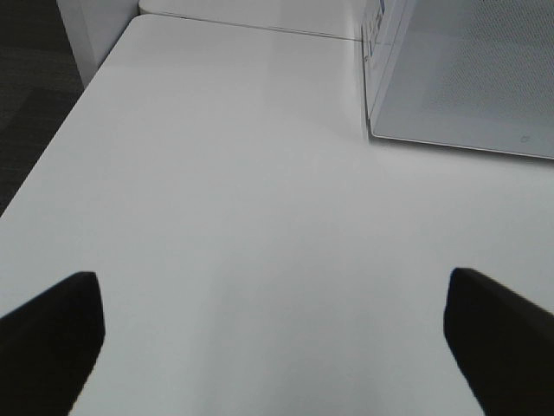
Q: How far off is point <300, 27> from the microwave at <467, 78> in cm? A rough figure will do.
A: approximately 36 cm
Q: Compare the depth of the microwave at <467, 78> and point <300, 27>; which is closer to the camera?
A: the microwave at <467, 78>
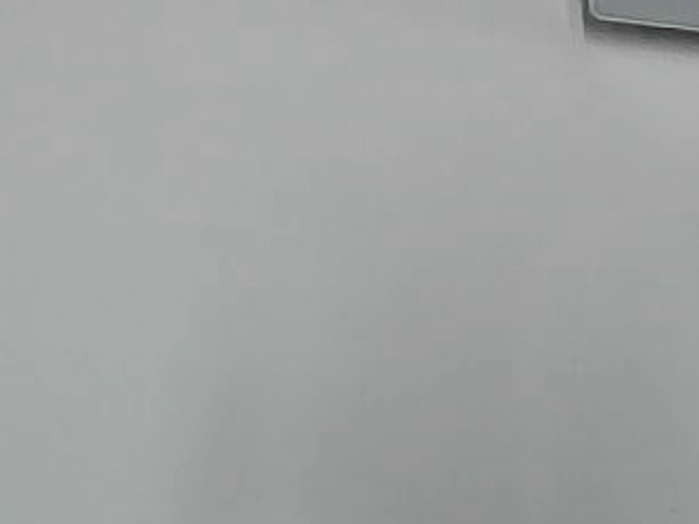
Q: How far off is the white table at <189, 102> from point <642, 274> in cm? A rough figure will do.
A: approximately 20 cm
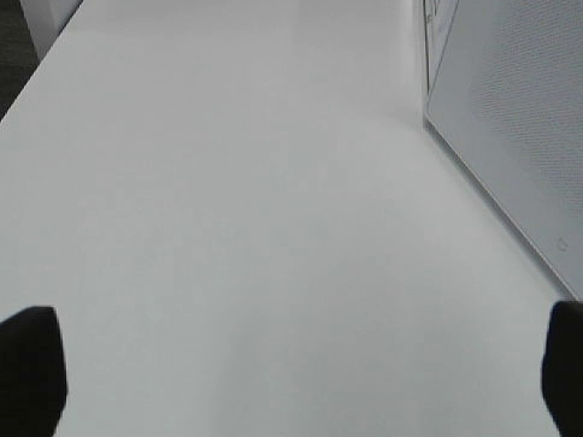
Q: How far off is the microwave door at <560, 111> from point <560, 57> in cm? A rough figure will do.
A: approximately 3 cm
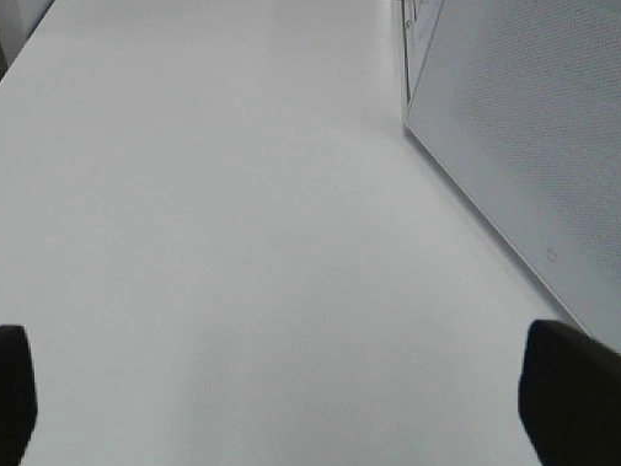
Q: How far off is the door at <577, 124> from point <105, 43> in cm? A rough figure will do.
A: approximately 45 cm
